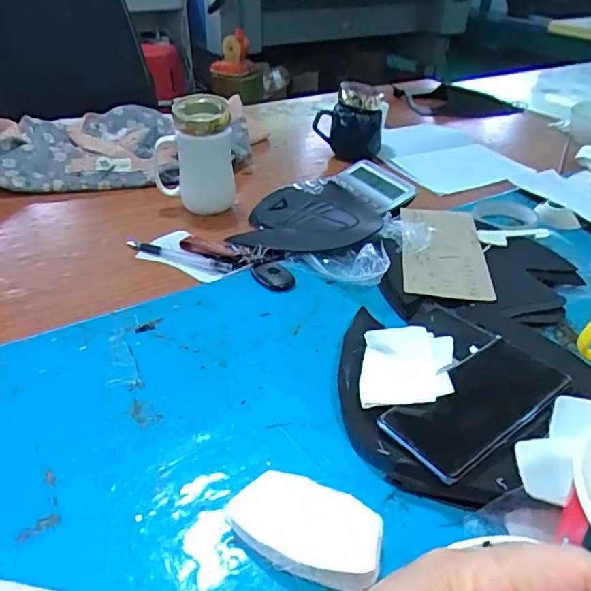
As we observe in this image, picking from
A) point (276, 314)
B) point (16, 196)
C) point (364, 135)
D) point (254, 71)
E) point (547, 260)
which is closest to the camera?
point (276, 314)

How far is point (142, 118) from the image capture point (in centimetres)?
92.6

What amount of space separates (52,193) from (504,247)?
0.614 meters

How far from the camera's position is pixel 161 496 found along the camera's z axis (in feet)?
1.232

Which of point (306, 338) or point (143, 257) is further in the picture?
point (143, 257)

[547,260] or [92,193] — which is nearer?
[547,260]

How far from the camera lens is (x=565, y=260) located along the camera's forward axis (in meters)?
0.601

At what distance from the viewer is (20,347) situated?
0.493 m

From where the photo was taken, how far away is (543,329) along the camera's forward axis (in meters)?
0.521

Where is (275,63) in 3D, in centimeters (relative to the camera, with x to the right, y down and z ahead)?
(-9.1, -104.7, 237.5)

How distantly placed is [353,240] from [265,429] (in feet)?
0.908

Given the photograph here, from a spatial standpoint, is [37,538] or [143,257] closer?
[37,538]

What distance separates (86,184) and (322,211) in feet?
1.165

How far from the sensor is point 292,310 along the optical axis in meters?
0.552

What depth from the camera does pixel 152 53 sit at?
195.2cm

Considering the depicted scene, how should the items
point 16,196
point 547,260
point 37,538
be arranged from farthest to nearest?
1. point 16,196
2. point 547,260
3. point 37,538

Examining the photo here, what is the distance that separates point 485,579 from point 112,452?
1.052 ft

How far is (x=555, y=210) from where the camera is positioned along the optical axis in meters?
0.683

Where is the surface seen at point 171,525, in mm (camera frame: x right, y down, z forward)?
(-85, 158, 360)

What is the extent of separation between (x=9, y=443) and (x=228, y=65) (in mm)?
2106

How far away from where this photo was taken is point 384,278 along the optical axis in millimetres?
556

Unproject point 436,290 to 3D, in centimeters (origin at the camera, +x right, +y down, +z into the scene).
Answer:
(14.7, -0.5, 54.7)

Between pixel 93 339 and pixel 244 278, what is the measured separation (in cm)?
17.2
